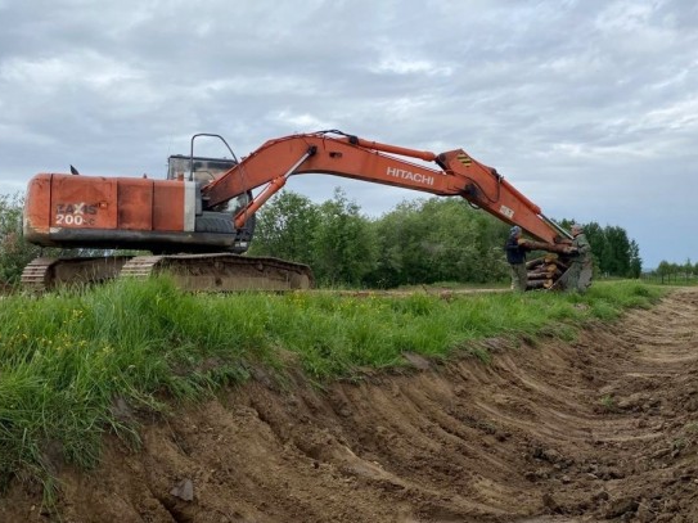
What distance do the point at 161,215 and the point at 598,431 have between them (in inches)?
269

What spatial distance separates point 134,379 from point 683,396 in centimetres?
773

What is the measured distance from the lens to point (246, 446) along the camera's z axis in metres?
5.72

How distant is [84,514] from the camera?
14.5 ft

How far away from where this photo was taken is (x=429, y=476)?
6.68 meters

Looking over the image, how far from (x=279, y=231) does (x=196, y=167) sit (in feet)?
102

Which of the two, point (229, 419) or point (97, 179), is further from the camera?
point (97, 179)

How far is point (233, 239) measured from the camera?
13.0 metres

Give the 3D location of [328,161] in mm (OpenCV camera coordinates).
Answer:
(-362, -1765, 14894)

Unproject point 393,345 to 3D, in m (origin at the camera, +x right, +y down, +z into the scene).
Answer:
(0.48, 0.89, 9.06)

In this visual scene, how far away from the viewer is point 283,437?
20.3 feet

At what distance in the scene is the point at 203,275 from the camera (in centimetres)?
1184

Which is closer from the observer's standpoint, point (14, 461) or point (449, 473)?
point (14, 461)

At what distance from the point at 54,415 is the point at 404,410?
12.6 ft

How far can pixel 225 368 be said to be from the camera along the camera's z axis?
628 cm

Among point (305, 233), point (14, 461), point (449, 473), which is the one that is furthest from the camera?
point (305, 233)

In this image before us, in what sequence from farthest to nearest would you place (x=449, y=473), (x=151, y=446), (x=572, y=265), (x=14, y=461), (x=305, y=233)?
(x=305, y=233), (x=572, y=265), (x=449, y=473), (x=151, y=446), (x=14, y=461)

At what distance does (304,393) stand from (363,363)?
1.44 m

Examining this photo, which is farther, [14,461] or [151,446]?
[151,446]

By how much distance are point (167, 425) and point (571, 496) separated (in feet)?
10.7

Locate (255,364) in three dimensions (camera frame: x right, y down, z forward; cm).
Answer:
(-75, 82, 674)

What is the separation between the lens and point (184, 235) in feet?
41.3

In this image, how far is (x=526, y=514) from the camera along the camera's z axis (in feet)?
20.3
